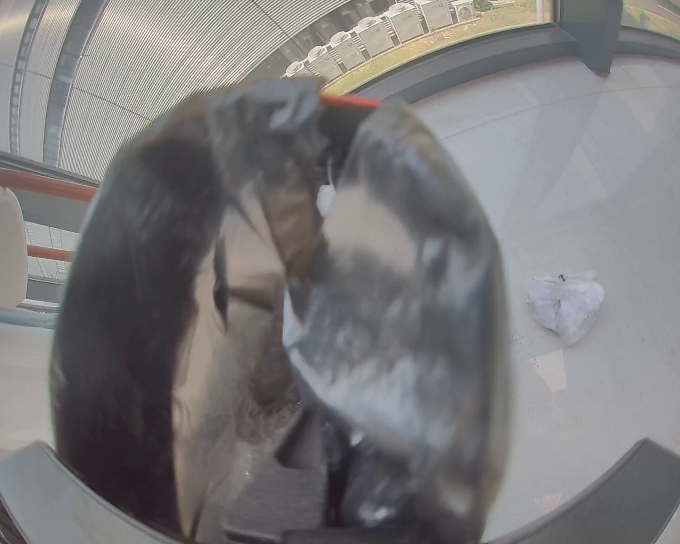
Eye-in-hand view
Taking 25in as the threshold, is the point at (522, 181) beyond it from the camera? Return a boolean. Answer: False
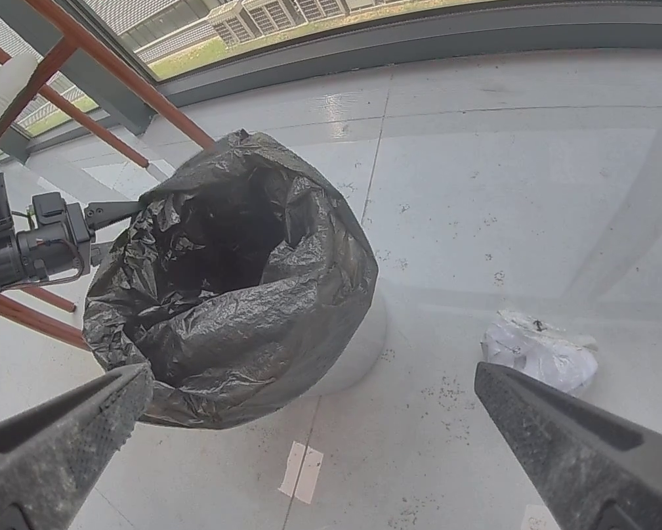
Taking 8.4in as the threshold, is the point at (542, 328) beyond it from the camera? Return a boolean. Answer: True
